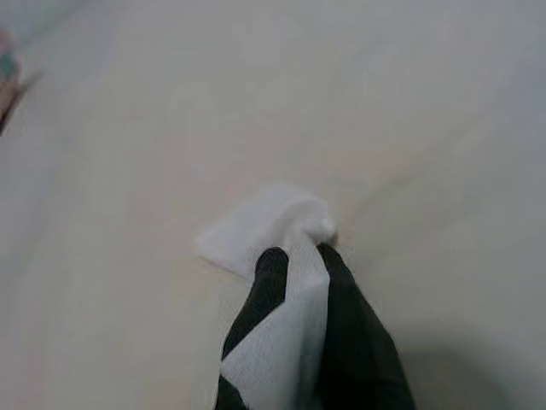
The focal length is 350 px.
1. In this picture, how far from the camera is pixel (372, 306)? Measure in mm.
Its depth is about 70 mm.
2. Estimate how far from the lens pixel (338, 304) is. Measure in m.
The camera is 0.071 m from pixel (338, 304).
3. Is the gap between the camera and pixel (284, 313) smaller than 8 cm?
Yes
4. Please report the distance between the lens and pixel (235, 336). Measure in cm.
7.4 cm from the camera.
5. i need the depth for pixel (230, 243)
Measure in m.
Maybe 0.111 m.
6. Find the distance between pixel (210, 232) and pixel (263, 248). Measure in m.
Close to 0.018 m.
